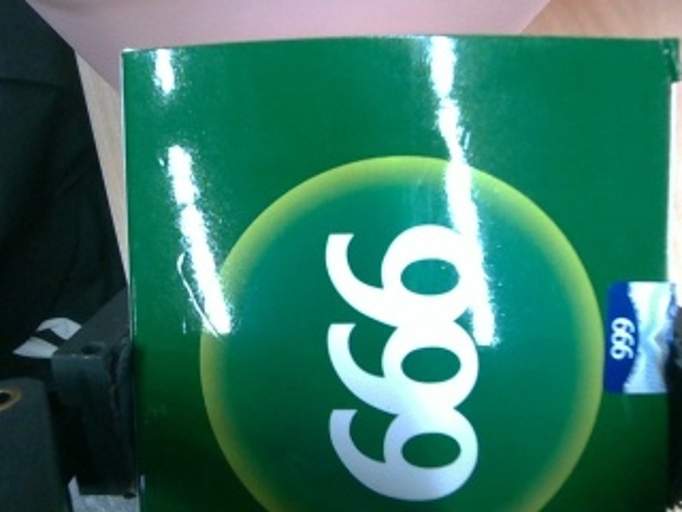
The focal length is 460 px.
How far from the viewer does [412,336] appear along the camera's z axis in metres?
0.07

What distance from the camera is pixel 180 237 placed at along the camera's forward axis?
0.07 m

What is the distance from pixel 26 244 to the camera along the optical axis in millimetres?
254

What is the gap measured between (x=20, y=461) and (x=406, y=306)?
50 millimetres

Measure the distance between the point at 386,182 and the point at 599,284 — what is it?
0.03 m

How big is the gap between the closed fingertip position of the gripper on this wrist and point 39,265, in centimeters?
24.6

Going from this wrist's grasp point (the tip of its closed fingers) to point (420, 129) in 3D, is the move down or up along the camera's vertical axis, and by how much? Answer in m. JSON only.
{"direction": "up", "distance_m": 0.023}

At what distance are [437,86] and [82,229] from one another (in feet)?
0.91

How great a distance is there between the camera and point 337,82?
62 mm

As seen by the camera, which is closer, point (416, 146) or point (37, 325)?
point (416, 146)

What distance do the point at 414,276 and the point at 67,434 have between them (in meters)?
0.06

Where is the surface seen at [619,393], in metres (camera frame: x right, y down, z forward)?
(0.040, 0.020, 0.067)

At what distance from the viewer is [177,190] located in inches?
2.52

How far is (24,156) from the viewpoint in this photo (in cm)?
21.9

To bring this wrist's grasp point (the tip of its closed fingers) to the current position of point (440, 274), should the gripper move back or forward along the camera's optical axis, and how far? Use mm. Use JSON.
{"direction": "back", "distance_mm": 48}

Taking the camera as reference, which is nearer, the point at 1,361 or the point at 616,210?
the point at 616,210

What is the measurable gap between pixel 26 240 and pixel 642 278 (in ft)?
0.93

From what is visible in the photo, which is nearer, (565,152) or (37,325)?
(565,152)

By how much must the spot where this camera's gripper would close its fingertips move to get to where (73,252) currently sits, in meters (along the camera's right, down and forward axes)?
(-0.173, -0.008, 0.170)

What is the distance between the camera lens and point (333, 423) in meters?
0.07

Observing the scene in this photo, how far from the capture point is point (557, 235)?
0.06 meters

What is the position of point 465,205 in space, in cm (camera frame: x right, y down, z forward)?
(1.7, -0.7, 6.3)

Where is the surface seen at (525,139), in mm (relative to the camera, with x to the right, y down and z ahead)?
(25, -16, 63)

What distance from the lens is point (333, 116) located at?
6.2 cm
